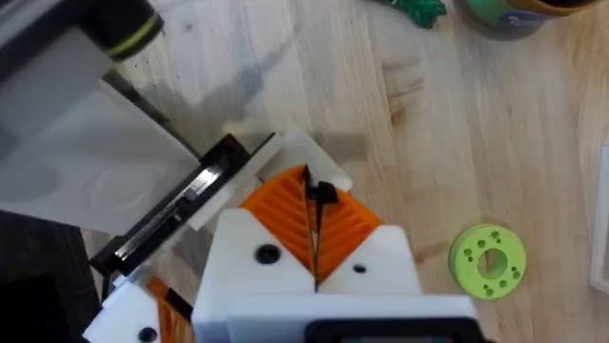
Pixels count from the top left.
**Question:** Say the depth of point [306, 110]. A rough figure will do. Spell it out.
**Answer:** thirty-nine centimetres

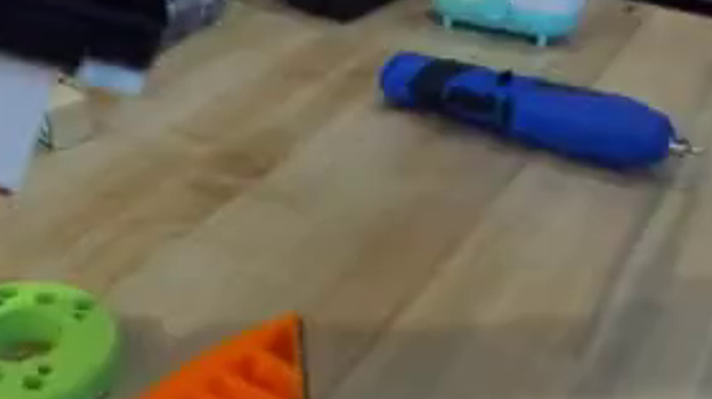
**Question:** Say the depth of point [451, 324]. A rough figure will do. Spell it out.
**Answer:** forty-seven centimetres

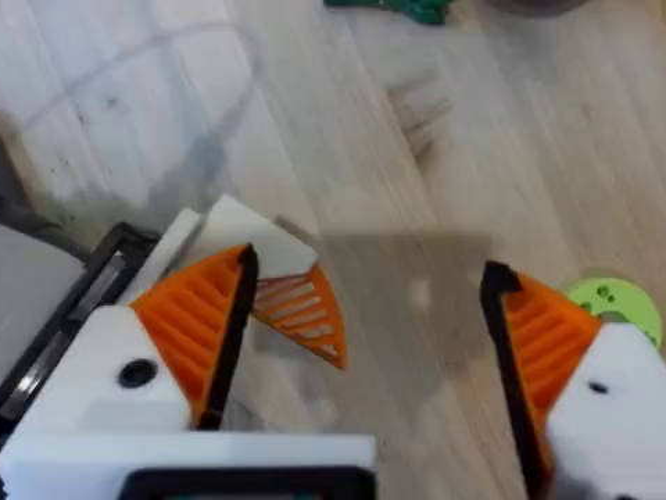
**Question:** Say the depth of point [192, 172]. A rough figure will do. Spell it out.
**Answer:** forty-one centimetres

